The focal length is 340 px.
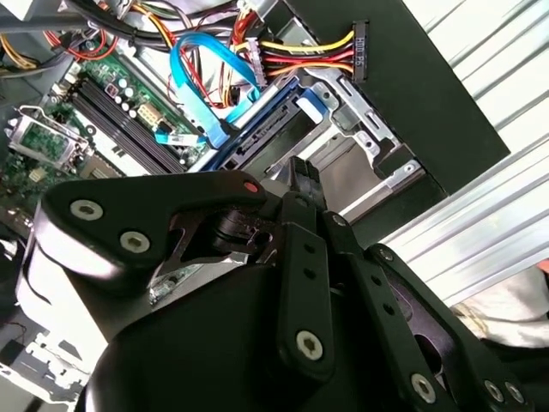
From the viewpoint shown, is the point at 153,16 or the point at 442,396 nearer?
the point at 442,396

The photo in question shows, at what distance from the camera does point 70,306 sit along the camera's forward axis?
68mm

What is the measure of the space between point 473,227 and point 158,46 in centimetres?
36.9

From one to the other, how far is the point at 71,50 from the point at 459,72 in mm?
342

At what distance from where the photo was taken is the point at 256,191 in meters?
0.116

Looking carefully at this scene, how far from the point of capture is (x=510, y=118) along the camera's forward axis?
322 millimetres

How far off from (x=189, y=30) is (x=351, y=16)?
16.1 centimetres

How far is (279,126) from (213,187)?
100 millimetres

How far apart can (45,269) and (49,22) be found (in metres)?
0.257

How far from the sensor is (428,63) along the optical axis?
150 millimetres

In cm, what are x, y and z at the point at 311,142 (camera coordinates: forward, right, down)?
(19.5, 2.2, -3.6)

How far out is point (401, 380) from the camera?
0.066m

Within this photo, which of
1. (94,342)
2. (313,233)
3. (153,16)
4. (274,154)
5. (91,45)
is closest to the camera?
(94,342)

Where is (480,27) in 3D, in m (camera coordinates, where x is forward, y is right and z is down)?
(0.288, 0.178, -0.152)

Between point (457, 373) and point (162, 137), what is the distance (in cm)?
27.7

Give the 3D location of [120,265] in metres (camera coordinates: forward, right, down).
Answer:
(0.066, -0.030, 0.012)

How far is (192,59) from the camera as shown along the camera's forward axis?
0.948 ft

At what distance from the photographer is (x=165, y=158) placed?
35.4cm

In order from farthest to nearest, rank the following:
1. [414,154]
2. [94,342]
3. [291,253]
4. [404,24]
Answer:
1. [414,154]
2. [404,24]
3. [291,253]
4. [94,342]

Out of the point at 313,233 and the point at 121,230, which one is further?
the point at 313,233

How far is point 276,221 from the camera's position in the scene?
0.114 metres

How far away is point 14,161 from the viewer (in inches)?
15.05

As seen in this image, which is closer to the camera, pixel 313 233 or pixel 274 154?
pixel 313 233
